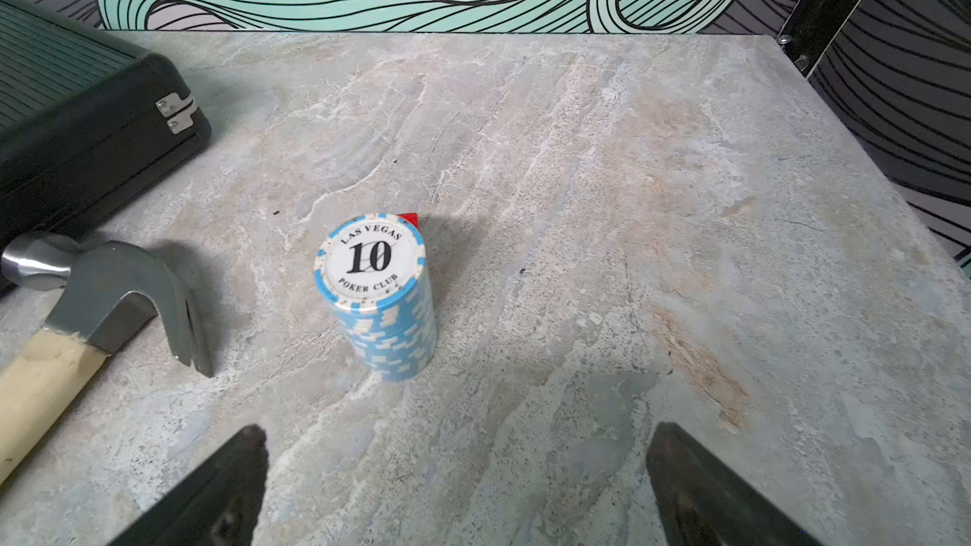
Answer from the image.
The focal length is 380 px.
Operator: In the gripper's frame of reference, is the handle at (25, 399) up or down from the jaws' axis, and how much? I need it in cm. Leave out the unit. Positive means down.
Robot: 4.8
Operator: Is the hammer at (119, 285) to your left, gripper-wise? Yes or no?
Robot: yes
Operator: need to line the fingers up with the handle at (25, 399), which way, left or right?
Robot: left
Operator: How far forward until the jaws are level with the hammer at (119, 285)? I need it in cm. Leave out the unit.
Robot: 9.7
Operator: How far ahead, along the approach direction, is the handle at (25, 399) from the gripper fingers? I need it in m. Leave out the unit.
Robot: 0.054
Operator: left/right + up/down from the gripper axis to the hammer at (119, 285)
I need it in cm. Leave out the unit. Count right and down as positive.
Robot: (-16.8, 2.2)
